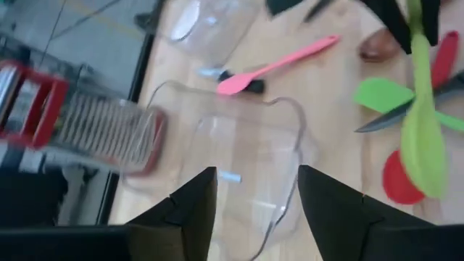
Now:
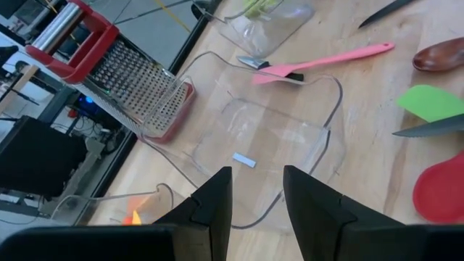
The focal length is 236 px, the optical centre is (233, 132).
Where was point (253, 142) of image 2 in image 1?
[233, 156]
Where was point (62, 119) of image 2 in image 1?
[29, 156]
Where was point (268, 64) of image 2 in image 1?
[228, 74]
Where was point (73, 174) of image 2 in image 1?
[61, 208]
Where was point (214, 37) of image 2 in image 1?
[165, 50]
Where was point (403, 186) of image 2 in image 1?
[373, 174]
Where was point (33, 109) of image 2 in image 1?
out of view
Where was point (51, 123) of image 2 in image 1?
[19, 165]
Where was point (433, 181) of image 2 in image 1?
[396, 167]
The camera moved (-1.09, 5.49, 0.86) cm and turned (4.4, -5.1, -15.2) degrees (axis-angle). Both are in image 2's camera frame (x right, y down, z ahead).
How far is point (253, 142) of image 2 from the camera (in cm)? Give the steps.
Match in image 1: (233, 156)
Lens distortion: small
Without the rotation = (233, 156) rotated by (-4.4, 5.1, 15.2) degrees = (245, 176)
Parallax in y = 176 - 142 = 34 px
Pixels from centre = 176 - 132 = 44 px
Depth = (focal length * move down - pixels from centre * move ahead) / parallax = (236 * 5.49 - 44 * 0.86) / 34 = (1295.64 - 37.84) / 34 = 1257.8 / 34 = 37.0 cm
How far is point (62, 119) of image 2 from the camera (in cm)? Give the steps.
Match in image 1: (29, 156)
Lens distortion: small
Without the rotation = (29, 156) rotated by (-4.4, 5.1, 15.2) degrees = (61, 124)
Parallax in y = 124 - 119 = 5 px, too small to triangulate
Estimated depth ~ 264.2 cm
